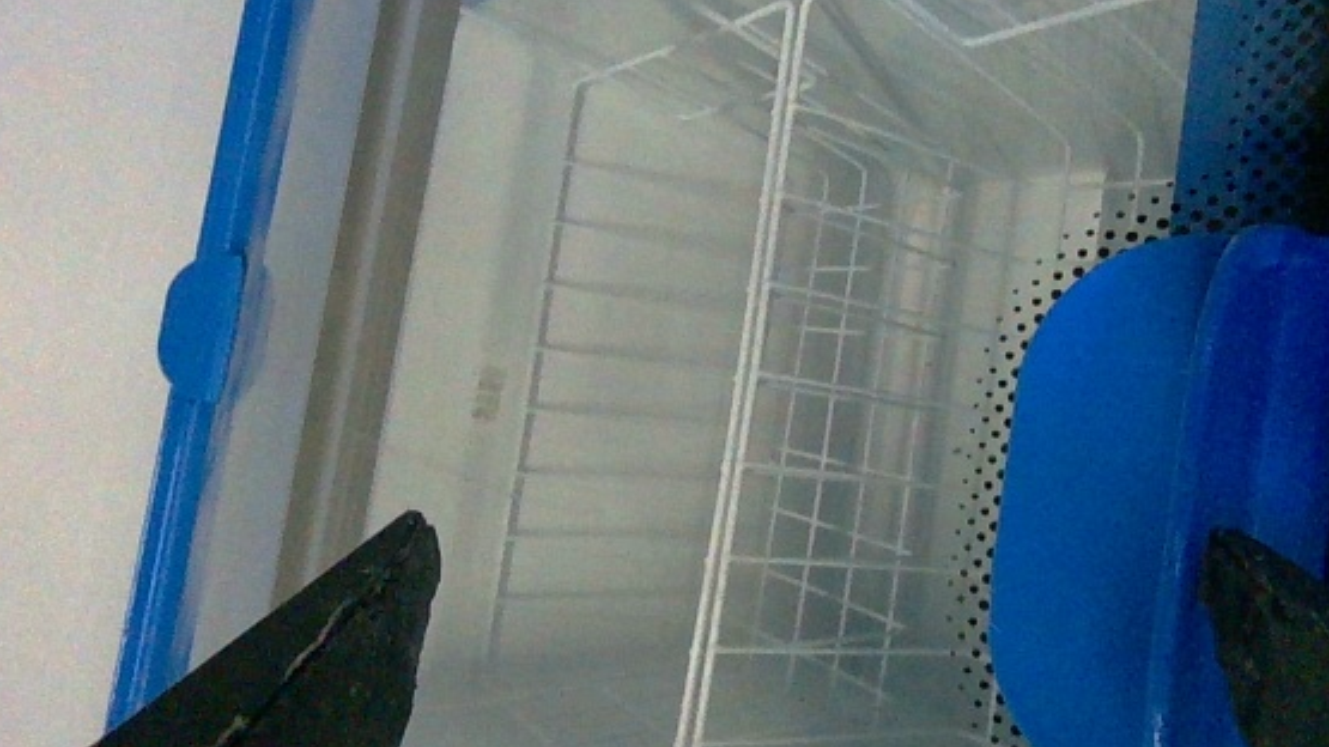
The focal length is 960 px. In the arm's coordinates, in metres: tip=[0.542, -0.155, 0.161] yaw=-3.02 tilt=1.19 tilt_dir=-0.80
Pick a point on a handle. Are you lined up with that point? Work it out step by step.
Handle: pixel (1138, 578)
Spot straight below the gripper: (1043, 572)
Error right in the picture ≈ 0.014 m
Error up in the picture ≈ -0.002 m
Picture right, in the arm's axes = (cos(yaw), sin(yaw)) = (cos(-3.02), sin(-3.02)) = (-0.993, -0.121)
Picture up, in the arm's axes = (-sin(yaw), cos(yaw)) = (0.121, -0.993)
Move = error right × picture right + error up × picture up = 0.014 × (-0.993, -0.121) + (-0.002) × (0.121, -0.993) = (-0.014, 0.000) m
Target = tip + move = (0.542, -0.155) + (-0.014, 0.000) = (0.528, -0.155) m
Length of the move = √((-0.014)² + 0.000²) = 0.014 m
Lined up (within 0.02 m)? 0.014 < 0.02, so yes
